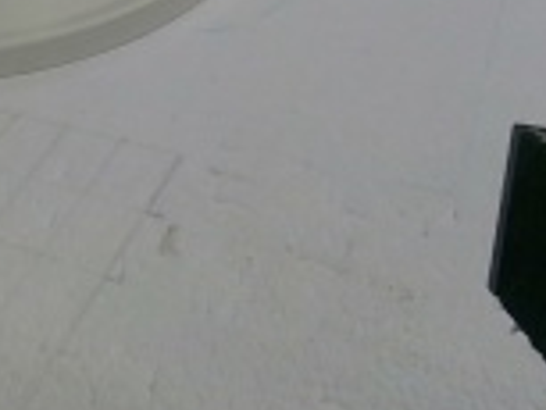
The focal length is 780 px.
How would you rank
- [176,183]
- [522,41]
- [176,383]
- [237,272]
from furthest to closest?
[522,41], [176,183], [237,272], [176,383]

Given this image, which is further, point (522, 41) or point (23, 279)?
point (522, 41)

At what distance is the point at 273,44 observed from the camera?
0.266m

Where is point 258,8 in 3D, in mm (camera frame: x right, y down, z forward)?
(-6, -71, 281)

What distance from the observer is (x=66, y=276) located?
19.7 centimetres

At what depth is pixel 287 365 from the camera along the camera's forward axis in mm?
181

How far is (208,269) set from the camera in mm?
199

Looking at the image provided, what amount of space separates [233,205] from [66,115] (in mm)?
67

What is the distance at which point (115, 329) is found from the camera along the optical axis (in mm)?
186

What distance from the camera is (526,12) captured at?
0.277 meters

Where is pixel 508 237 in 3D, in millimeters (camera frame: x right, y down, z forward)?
(29, 4, 104)

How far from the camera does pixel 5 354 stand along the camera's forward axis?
18.0cm

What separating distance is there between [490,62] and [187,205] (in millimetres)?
111

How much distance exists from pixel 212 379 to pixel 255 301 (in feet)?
0.078

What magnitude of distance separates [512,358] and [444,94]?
0.092m

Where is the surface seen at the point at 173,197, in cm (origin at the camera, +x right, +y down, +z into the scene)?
(-2.8, -0.2, 21.6)

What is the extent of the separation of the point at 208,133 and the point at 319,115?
0.034 meters

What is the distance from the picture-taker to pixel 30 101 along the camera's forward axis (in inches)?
9.66

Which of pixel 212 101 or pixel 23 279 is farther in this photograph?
pixel 212 101

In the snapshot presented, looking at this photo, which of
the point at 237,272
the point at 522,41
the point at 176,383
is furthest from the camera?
the point at 522,41

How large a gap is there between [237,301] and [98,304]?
3.4 centimetres

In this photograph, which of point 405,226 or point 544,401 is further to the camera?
point 405,226

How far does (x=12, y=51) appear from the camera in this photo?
0.819 ft
